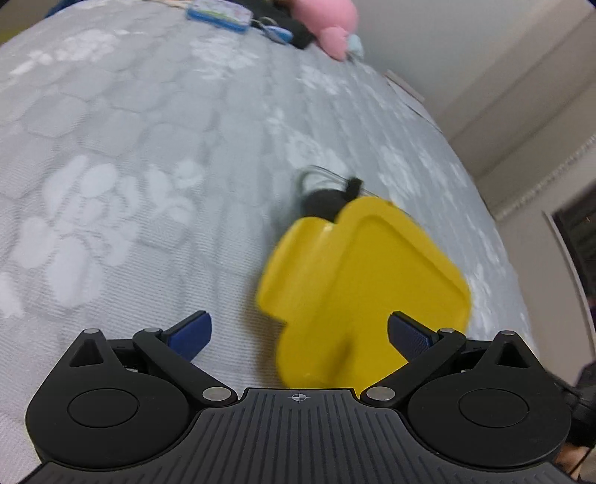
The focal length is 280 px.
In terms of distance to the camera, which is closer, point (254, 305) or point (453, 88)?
point (254, 305)

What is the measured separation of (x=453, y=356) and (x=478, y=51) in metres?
1.610

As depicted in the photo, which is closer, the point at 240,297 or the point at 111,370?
the point at 111,370

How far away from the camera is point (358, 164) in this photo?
0.426m

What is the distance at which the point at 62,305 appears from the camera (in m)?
0.126

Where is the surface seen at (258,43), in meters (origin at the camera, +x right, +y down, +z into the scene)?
(-0.089, -0.459, 0.506)

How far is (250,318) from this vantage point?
0.662 ft

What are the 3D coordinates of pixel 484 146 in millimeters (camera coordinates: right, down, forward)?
(1208, -646, 1429)

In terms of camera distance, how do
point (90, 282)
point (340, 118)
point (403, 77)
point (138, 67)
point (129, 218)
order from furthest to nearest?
point (403, 77), point (340, 118), point (138, 67), point (129, 218), point (90, 282)

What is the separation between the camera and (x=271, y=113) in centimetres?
36.6

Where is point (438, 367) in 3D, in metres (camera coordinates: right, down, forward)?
(0.042, 0.037, 0.071)

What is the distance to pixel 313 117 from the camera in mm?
429

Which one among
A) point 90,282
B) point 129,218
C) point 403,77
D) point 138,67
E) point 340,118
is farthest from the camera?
point 403,77

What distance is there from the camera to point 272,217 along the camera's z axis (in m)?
0.266

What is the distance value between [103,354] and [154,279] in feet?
0.373

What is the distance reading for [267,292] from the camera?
6.07 inches

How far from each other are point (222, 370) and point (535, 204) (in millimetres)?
1970

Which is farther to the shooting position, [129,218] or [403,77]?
[403,77]

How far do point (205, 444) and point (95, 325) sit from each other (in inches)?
5.58

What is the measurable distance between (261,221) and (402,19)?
1.297 meters

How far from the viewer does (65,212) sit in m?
0.151

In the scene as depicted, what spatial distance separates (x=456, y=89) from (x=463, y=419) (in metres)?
1.634

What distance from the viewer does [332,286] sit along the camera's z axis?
0.531ft
